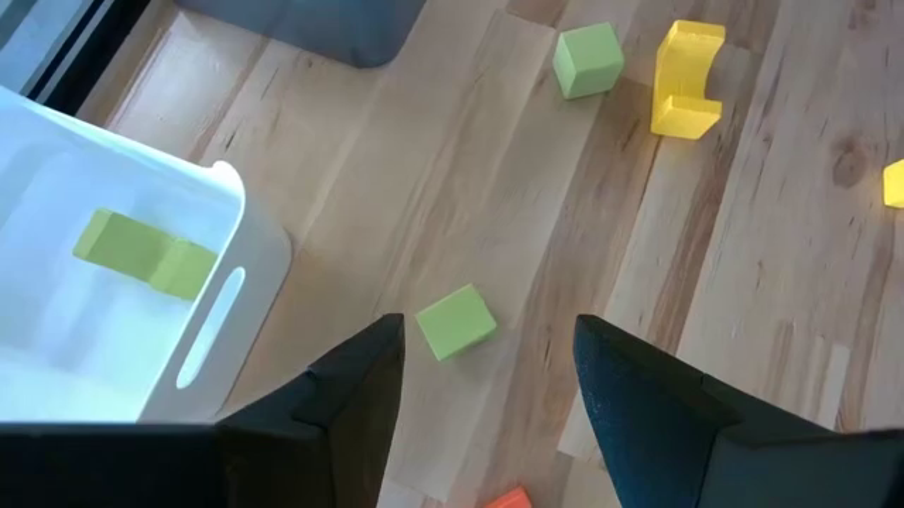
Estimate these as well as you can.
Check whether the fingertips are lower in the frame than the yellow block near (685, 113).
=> yes
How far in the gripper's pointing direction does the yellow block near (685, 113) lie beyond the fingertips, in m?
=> about 0.179 m
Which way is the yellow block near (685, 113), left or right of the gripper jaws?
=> right
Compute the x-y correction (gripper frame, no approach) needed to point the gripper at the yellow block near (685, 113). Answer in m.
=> right 0.122 m; up 0.044 m
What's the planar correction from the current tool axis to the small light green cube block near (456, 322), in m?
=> left 0.010 m; down 0.061 m
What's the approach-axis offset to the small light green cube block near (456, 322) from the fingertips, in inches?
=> about 4.9 in
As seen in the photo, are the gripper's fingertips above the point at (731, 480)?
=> yes
